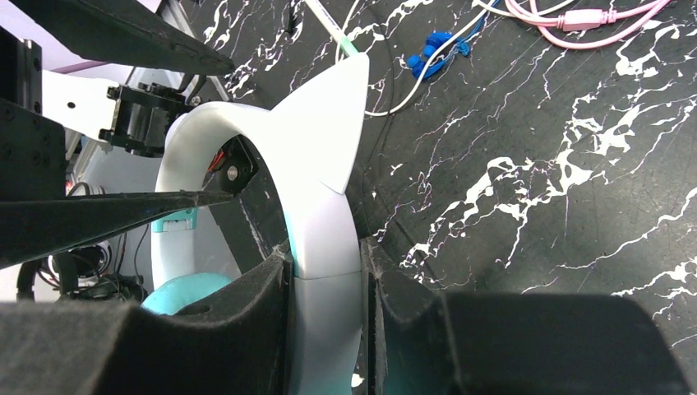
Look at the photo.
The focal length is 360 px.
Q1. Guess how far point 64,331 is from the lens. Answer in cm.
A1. 3.2 cm

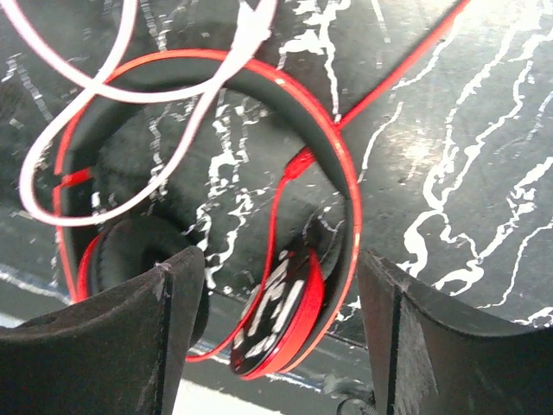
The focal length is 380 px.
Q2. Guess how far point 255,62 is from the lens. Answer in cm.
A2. 17.2 cm

